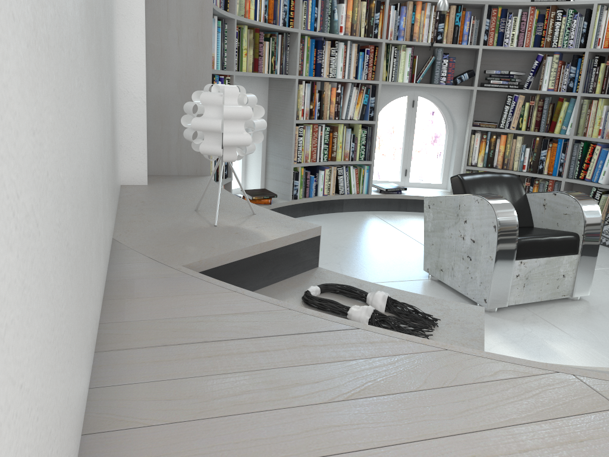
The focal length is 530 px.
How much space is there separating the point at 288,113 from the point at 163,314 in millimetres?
3588

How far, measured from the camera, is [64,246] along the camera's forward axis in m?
0.69

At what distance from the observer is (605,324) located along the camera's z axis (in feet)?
9.90

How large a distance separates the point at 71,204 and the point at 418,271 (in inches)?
125

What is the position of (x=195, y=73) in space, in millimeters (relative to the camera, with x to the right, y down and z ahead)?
(-585, -750, 2843)

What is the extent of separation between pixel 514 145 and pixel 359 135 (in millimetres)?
1496

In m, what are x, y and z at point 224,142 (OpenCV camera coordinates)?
(-0.29, -0.26, 1.93)

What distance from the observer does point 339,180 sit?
516cm

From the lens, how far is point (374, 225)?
15.8ft

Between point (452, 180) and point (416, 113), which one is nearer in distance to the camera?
point (452, 180)

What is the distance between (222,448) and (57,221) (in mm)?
434

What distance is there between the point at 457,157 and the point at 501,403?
487 cm

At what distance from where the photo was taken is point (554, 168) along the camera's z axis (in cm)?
495

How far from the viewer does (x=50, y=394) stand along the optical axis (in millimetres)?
564

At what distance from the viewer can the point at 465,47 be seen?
5007mm

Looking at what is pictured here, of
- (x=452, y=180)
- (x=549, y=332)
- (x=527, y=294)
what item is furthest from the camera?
(x=452, y=180)

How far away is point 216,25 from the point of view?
3.49 metres

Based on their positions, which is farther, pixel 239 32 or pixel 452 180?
pixel 239 32

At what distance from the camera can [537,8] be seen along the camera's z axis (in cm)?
496

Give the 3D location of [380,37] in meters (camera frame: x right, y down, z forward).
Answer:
(0.71, -1.64, 4.96)

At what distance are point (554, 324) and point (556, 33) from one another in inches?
117

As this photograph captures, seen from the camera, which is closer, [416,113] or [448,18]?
[448,18]

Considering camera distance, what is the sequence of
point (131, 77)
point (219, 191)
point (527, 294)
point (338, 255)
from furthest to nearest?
point (338, 255) > point (527, 294) > point (131, 77) > point (219, 191)
